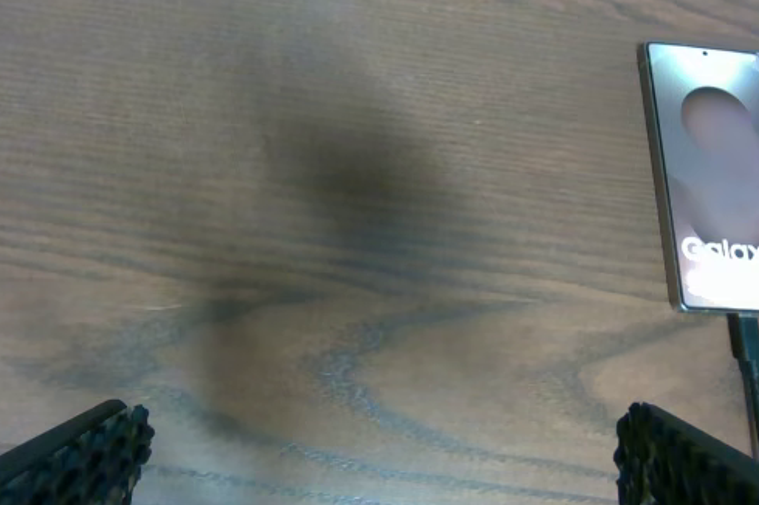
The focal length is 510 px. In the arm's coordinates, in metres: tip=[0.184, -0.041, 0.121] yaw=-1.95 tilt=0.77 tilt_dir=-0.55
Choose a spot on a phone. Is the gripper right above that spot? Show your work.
Phone: pixel (736, 261)
Spot straight below the gripper: (331, 417)
Offset right in the picture ~ 0.214 m
Offset up in the picture ~ 0.082 m
Picture right, in the arm's axes = (cos(yaw), sin(yaw)) = (cos(-1.95), sin(-1.95)) = (-0.370, -0.929)
Picture up, in the arm's axes = (-sin(yaw), cos(yaw)) = (0.929, -0.370)
Move = offset right * picture right + offset up * picture up = 0.214 * (-0.370, -0.929) + 0.082 * (0.929, -0.370) = (-0.003, -0.229) m
Target = tip + move = (0.184, -0.041) + (-0.003, -0.229) = (0.181, -0.270) m
Length of the move = sqrt((-0.003)**2 + (-0.229)**2) = 0.229 m
Lined up (within 0.02 m)? 0.229 >= 0.02, so no
